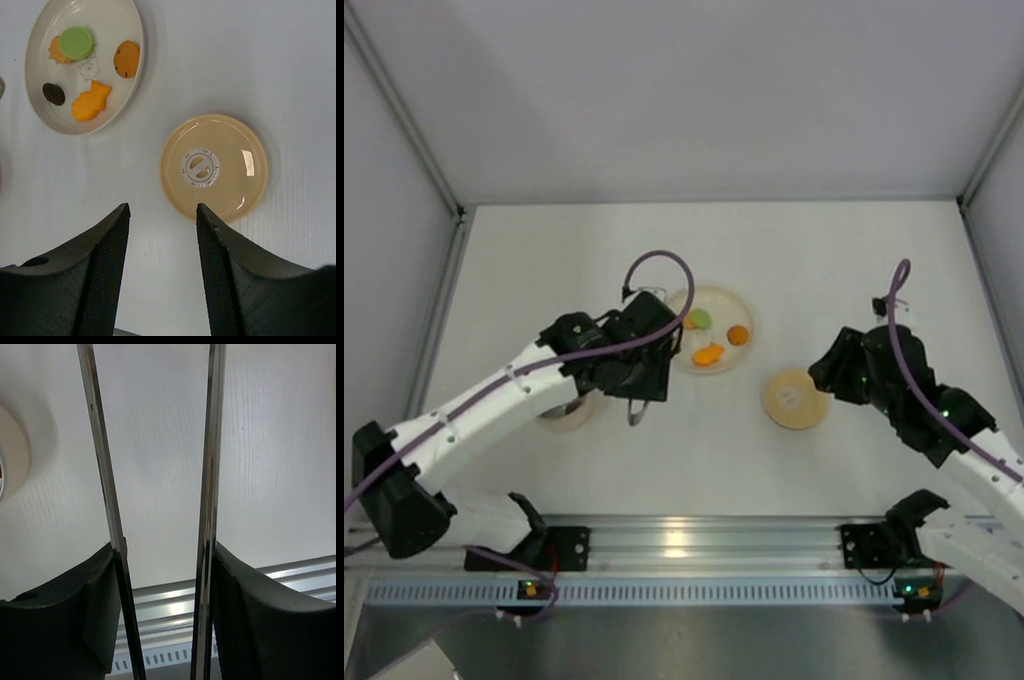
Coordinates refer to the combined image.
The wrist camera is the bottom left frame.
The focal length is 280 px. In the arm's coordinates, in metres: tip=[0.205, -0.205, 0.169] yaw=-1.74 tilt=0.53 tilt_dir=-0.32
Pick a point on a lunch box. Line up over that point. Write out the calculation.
Lunch box: at (11, 442)
Spot straight below the gripper: (152, 475)
Error right in the image ≈ -0.122 m
Error up in the image ≈ 0.041 m
Image right, in the arm's axes = (cos(yaw), sin(yaw)) = (cos(-1.74), sin(-1.74)) = (-0.168, -0.986)
Image up, in the arm's axes = (-sin(yaw), cos(yaw)) = (0.986, -0.168)
Move = error right × image right + error up × image up = -0.122 × (-0.168, -0.986) + 0.041 × (0.986, -0.168) = (0.061, 0.113) m
Target = tip + move = (0.205, -0.205) + (0.061, 0.113) = (0.266, -0.092) m
Length of the move = √(0.061² + 0.113²) = 0.128 m
Lined up before the move (within 0.02 m)? 0.128 ≥ 0.02, so no
